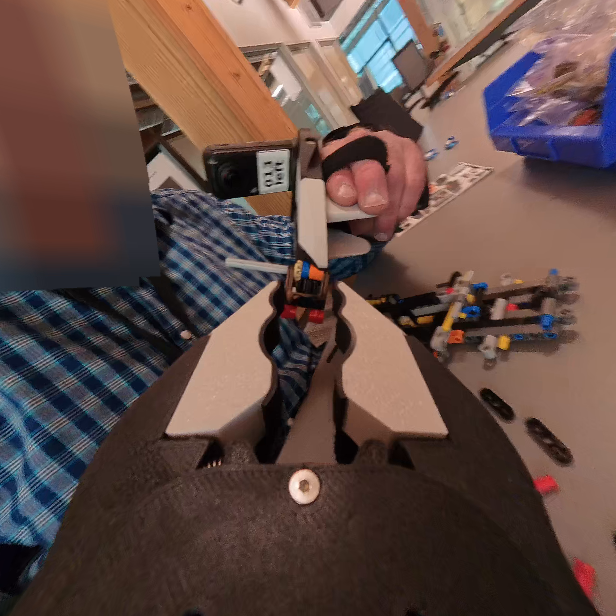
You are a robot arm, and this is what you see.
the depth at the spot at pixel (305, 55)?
~403.2 centimetres

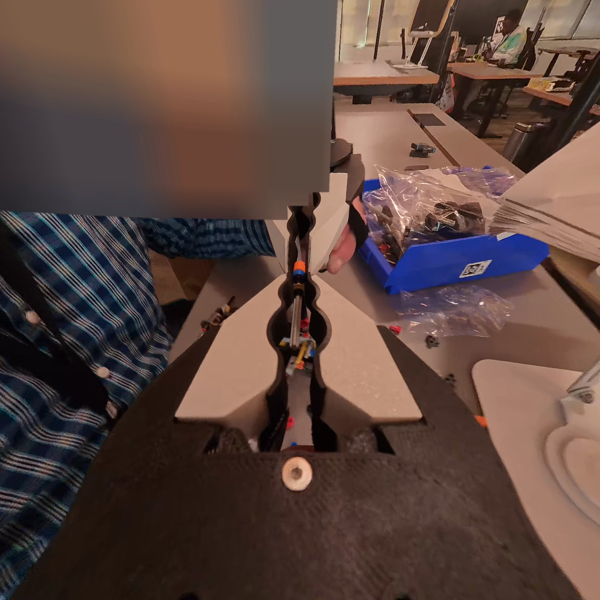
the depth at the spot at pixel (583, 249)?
~18.6 centimetres

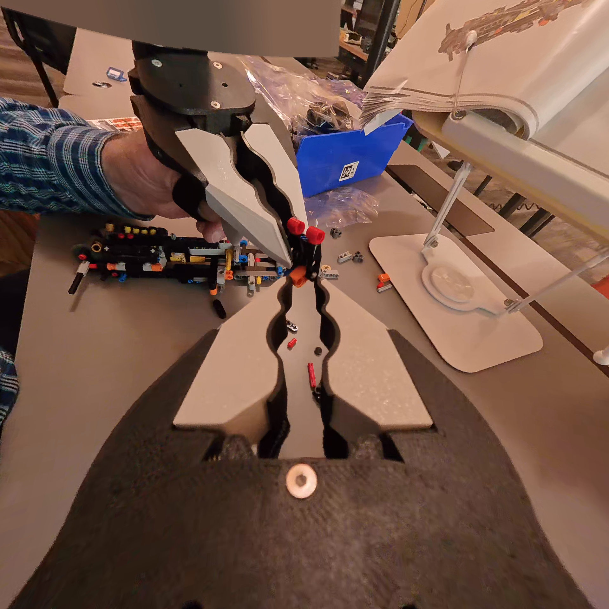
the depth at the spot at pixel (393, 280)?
~34.4 centimetres

